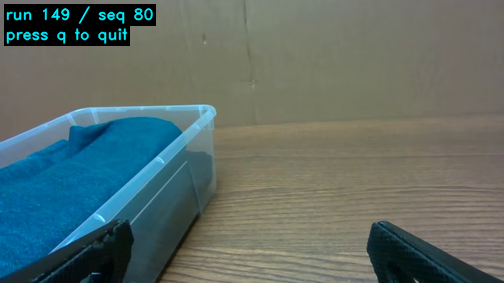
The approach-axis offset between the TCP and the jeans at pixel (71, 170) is 15.4 centimetres.
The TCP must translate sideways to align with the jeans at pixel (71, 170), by 18.7 centimetres left.
